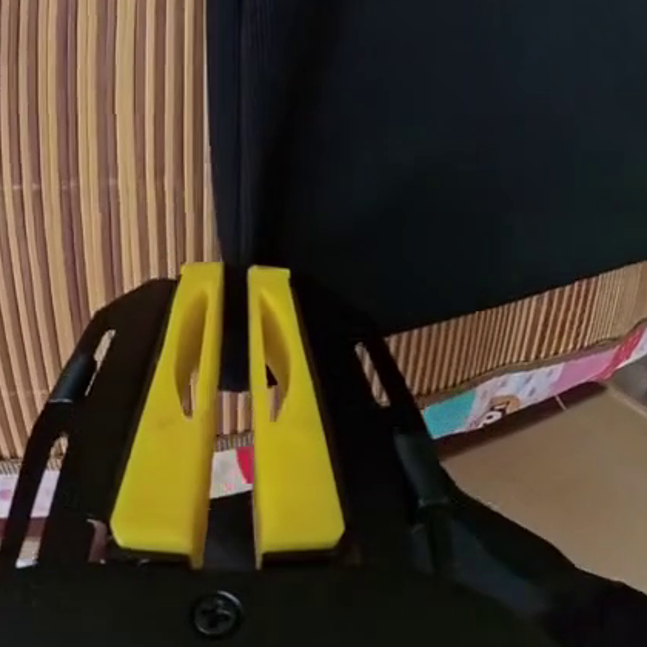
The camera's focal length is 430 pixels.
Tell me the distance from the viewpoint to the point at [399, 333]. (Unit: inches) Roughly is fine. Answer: about 10 inches
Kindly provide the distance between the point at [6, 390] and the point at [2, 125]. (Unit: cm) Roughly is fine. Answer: about 13 centimeters
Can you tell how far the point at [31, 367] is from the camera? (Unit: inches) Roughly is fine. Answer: about 7 inches
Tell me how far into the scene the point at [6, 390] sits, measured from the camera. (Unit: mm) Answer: about 172 millimeters
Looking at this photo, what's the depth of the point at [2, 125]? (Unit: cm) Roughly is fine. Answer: about 12 centimeters
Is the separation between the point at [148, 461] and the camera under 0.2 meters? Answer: yes
